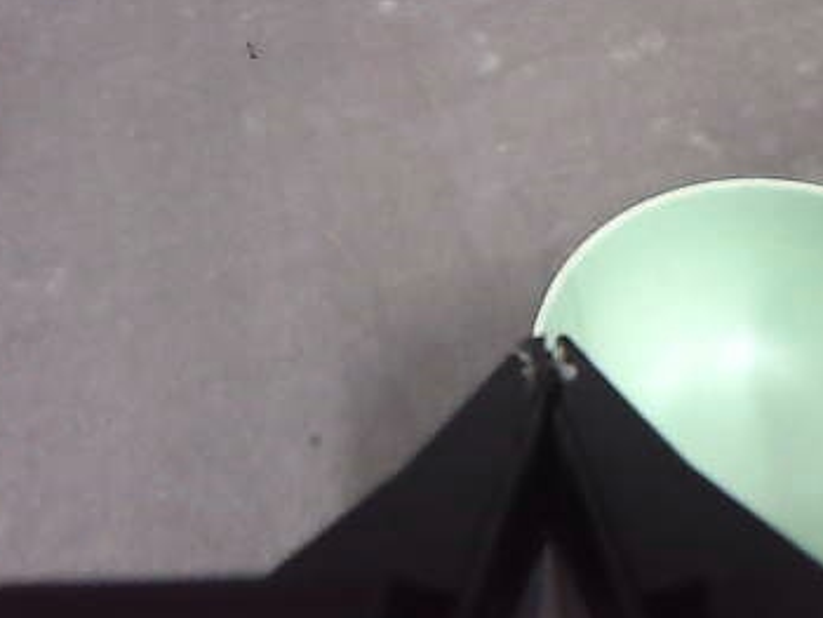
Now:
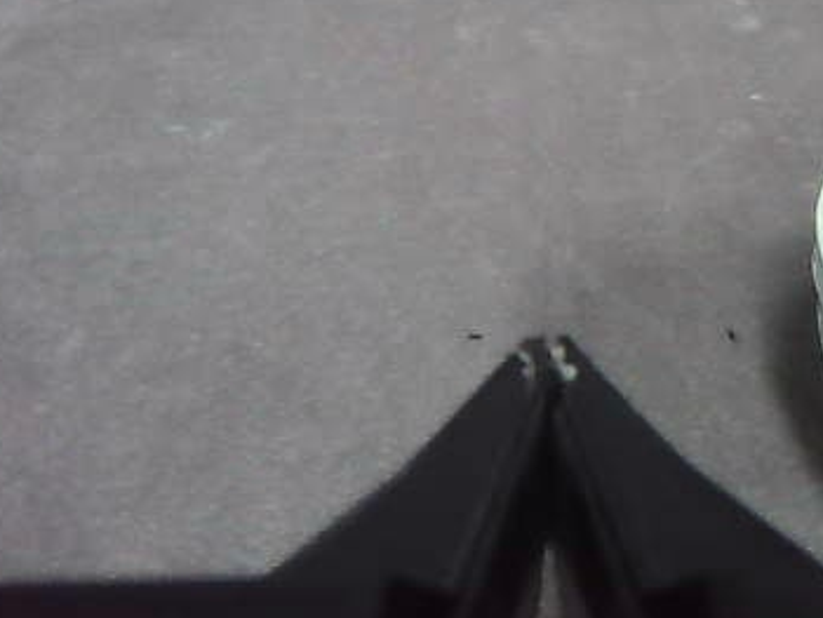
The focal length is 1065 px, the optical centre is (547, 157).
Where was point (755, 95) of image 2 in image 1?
[502, 146]
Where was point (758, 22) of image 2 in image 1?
[498, 60]
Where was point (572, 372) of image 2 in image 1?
on the gripper
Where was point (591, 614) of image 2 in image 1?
on the gripper
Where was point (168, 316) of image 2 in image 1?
[71, 478]
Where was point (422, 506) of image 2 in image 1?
on the gripper
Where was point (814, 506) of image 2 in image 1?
hidden
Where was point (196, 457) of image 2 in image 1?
hidden
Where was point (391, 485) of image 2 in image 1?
on the gripper
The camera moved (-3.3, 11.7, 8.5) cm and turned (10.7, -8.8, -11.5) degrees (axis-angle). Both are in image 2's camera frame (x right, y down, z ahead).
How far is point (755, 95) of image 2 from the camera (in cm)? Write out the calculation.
In image 1: (502, 146)
Lens distortion: small
With the camera's turn undone = (502, 146) rotated by (-10.7, 8.8, 11.5) degrees = (649, 354)
Shift in y = 354 - 95 = 259 px
Pixels from centre = 354 - 157 = 197 px
Depth = (focal length × move down - pixels from centre × move ahead) / shift = (1065 × 11.7 - 197 × 8.5) / 259 = (12460.5 - 1674.5) / 259 = 10786 / 259 = 41.6 cm
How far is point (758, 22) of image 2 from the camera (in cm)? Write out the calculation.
In image 1: (498, 60)
Lens distortion: small
With the camera's turn undone = (498, 60) rotated by (-10.7, 8.8, 11.5) degrees = (662, 267)
Shift in y = 267 - 22 = 245 px
Pixels from centre = 267 - 157 = 110 px
Depth = (focal length × move down - pixels from centre × move ahead) / shift = (1065 × 11.7 - 110 × 8.5) / 245 = (12460.5 - 935) / 245 = 11525.5 / 245 = 47.0 cm
